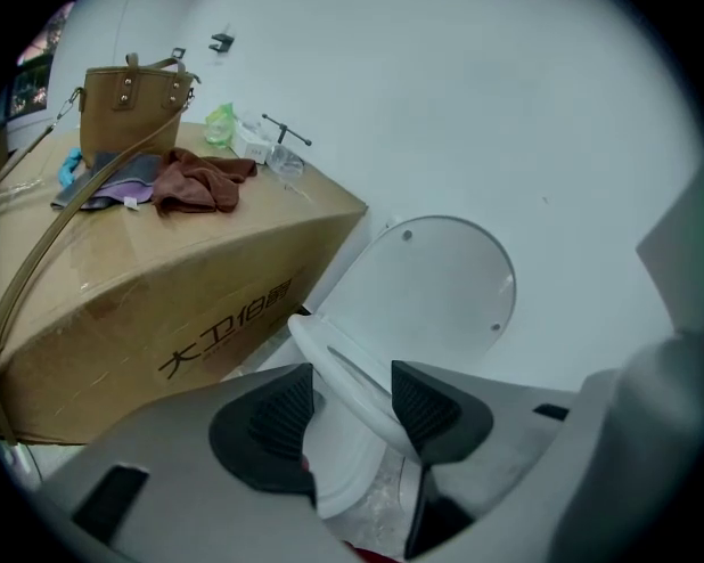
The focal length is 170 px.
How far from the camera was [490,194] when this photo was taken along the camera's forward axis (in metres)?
0.372

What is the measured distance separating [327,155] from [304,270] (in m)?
0.394

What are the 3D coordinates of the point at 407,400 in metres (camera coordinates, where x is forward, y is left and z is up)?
(0.080, -0.030, -0.064)

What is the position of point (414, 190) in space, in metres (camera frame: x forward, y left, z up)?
(0.453, -0.181, 0.266)

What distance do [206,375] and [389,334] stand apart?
1.607 ft

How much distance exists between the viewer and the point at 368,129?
16.39 inches

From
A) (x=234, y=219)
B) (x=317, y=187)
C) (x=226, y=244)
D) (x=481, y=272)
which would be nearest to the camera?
(x=226, y=244)

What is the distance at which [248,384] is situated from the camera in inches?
2.36

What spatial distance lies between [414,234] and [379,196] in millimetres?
266

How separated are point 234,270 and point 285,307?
0.367 metres

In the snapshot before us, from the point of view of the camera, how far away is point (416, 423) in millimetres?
70

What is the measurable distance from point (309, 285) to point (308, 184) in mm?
351

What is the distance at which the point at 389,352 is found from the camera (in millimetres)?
411

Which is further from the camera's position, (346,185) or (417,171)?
(346,185)

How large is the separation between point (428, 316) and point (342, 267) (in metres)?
0.387

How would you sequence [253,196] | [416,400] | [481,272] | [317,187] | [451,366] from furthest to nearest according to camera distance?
[317,187]
[451,366]
[481,272]
[253,196]
[416,400]

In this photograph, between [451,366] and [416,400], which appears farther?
[451,366]

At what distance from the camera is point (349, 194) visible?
0.511m

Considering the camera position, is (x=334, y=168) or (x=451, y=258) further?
(x=334, y=168)

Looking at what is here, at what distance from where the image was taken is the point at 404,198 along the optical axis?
1.549 feet

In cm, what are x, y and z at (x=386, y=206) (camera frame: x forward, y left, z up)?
(50.3, -10.8, 23.2)

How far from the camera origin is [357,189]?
1.684 feet

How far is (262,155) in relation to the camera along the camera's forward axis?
13.18 inches
